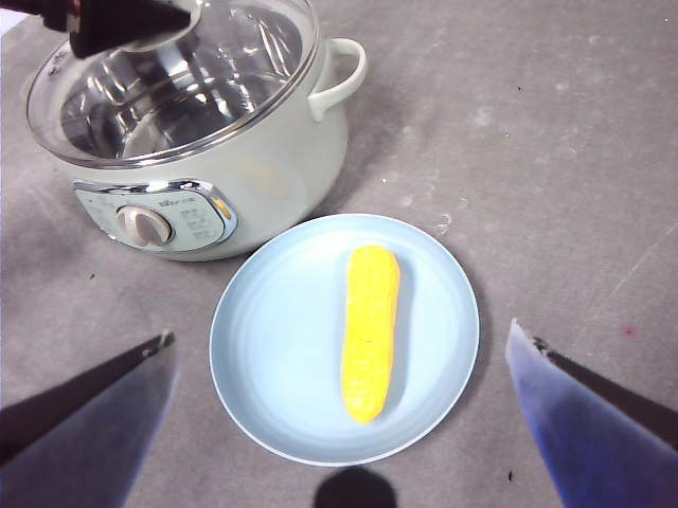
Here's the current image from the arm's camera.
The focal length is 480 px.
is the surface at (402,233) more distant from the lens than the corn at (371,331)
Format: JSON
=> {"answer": true}
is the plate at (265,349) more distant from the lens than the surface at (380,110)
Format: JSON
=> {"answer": false}
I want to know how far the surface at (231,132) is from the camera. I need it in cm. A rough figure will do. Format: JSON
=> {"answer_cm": 32}
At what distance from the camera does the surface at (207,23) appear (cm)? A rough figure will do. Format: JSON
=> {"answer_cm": 46}
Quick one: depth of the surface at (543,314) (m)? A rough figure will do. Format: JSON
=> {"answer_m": 0.35}
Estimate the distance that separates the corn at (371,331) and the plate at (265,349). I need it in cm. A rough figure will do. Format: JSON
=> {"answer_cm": 9}
